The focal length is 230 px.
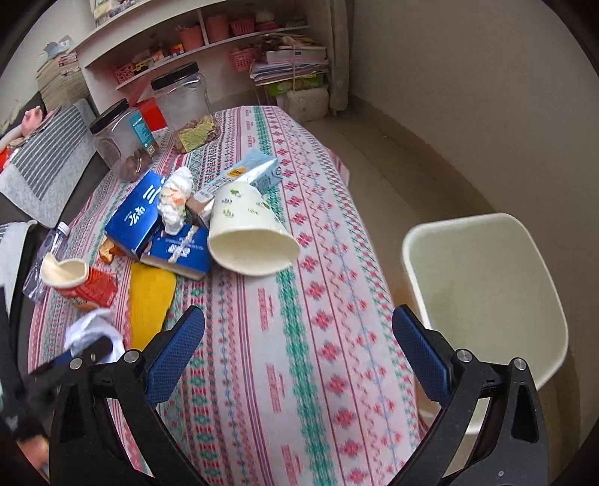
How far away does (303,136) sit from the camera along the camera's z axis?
14.36 inches

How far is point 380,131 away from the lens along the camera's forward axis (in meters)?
0.827

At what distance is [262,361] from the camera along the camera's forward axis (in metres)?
0.169

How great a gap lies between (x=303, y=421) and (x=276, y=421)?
21mm

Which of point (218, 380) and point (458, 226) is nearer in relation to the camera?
point (218, 380)

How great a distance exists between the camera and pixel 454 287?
346mm

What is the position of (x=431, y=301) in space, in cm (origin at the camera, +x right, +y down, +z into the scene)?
(22.7, 9.9, 34.4)

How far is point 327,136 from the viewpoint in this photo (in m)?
0.840

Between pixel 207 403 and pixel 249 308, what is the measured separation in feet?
0.319

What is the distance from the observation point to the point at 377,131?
0.837 m

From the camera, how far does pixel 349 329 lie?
0.178 m

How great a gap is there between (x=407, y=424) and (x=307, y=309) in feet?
0.440

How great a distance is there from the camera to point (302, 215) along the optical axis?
0.836 feet

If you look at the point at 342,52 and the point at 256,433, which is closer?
the point at 256,433

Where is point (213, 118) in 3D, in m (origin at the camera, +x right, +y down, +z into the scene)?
(-0.167, -0.243, 0.375)

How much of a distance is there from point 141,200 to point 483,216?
1.403 ft

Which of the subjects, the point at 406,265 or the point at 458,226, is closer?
the point at 406,265
